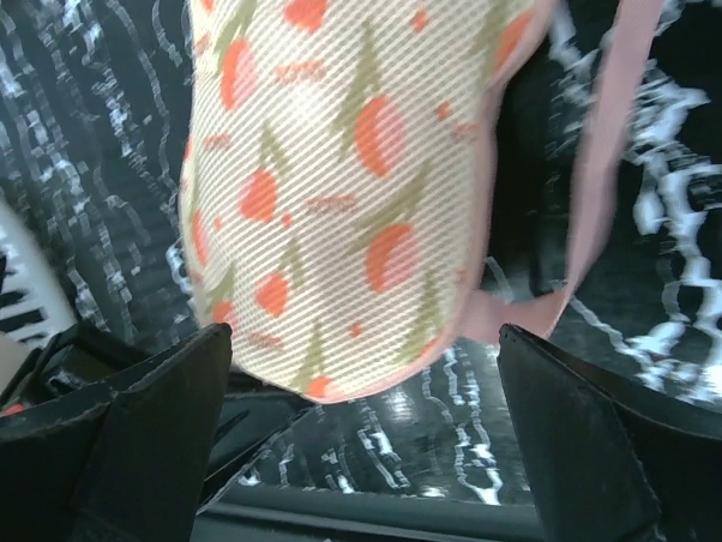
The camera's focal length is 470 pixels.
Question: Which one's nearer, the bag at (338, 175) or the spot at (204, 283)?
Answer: The bag at (338, 175).

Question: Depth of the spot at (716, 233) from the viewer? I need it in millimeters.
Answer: 172 mm.

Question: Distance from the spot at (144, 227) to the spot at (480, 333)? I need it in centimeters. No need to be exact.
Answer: 28 cm.

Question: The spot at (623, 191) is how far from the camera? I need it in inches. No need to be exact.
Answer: 7 in.

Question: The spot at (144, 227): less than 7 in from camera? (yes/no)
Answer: No.

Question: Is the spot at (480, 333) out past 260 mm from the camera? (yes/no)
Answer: No.

